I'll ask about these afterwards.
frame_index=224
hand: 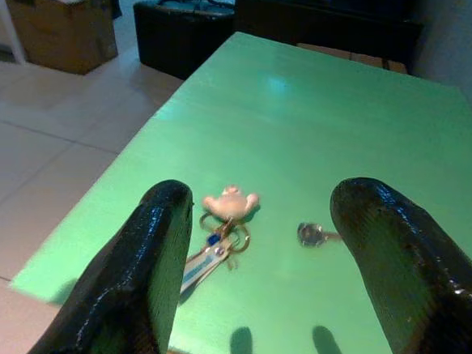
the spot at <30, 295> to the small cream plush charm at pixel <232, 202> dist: 169 mm
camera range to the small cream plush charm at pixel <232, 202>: 300 mm
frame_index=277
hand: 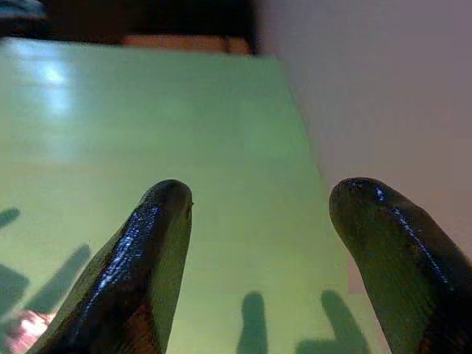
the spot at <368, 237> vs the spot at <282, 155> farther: the spot at <282, 155>
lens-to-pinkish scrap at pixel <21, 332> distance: 209 mm
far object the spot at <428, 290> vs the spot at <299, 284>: the spot at <299, 284>
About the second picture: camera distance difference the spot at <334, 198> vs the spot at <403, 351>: 35 mm
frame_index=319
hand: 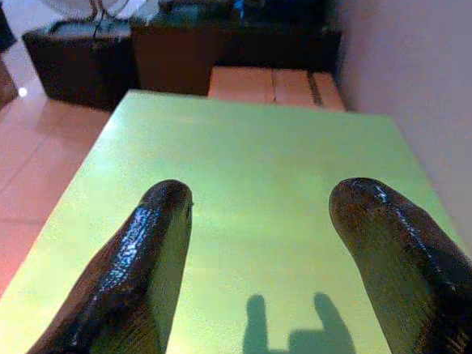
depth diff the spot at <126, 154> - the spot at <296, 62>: -433 mm
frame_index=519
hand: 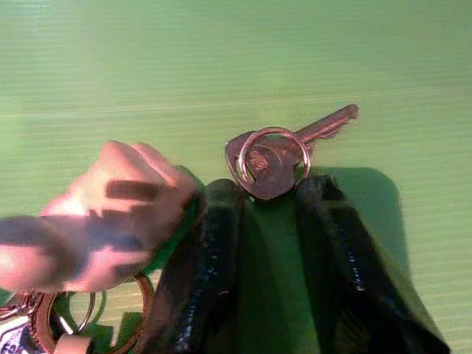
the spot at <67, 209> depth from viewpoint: 82 mm
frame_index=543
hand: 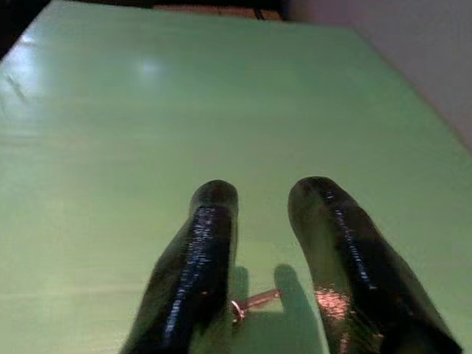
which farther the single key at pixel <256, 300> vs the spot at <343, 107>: the spot at <343, 107>
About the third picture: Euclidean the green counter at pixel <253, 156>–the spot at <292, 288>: 198 mm
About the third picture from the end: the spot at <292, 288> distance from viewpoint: 309 mm
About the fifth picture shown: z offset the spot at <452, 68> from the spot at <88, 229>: 137 mm
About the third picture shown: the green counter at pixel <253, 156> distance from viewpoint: 452 mm
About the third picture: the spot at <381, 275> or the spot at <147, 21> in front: the spot at <381, 275>
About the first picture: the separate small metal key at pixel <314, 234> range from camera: 304 mm
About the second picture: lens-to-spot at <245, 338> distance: 215 mm
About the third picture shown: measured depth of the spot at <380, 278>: 79 mm
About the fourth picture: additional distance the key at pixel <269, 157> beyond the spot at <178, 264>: 34 mm
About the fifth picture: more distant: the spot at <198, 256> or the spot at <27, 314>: the spot at <27, 314>
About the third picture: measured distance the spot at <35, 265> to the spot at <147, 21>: 707 mm
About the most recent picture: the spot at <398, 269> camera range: 62 mm
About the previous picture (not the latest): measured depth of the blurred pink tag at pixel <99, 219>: 81 mm
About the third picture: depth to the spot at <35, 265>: 314 mm
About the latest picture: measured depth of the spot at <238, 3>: 860 mm
